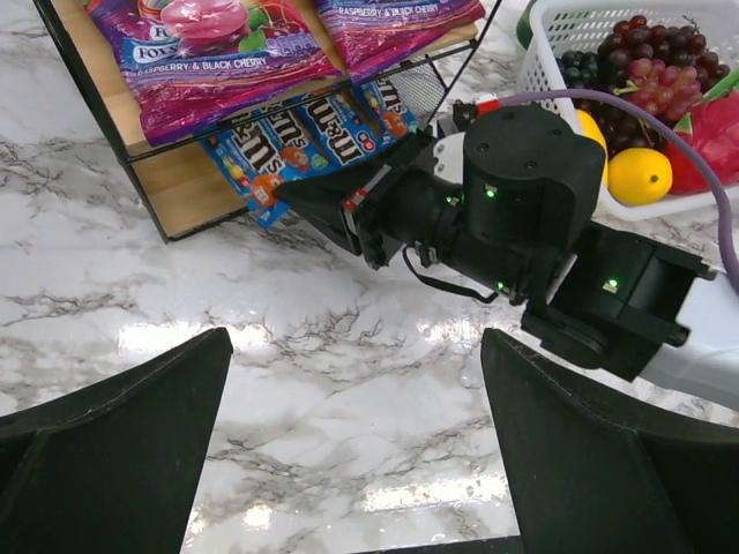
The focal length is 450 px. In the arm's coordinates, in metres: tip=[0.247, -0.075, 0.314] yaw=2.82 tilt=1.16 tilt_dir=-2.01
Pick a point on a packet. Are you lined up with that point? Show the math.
Packet: pixel (199, 60)
Spot straight below the gripper: (283, 384)
Error right in the image ≈ -0.074 m
Error up in the image ≈ 0.182 m
Image right, in the arm's axes = (cos(yaw), sin(yaw)) = (cos(2.82), sin(2.82)) = (-0.949, 0.316)
Image up, in the arm's axes = (-sin(yaw), cos(yaw)) = (-0.316, -0.949)
Move = error right × image right + error up × image up = -0.074 × (-0.949, 0.316) + 0.182 × (-0.316, -0.949) = (0.013, -0.196) m
Target = tip + move = (0.247, -0.075) + (0.013, -0.196) = (0.260, -0.271) m
Distance to move = √(0.013² + (-0.196)²) = 0.196 m
Lined up (within 0.02 m)? 0.196 ≥ 0.02, so no
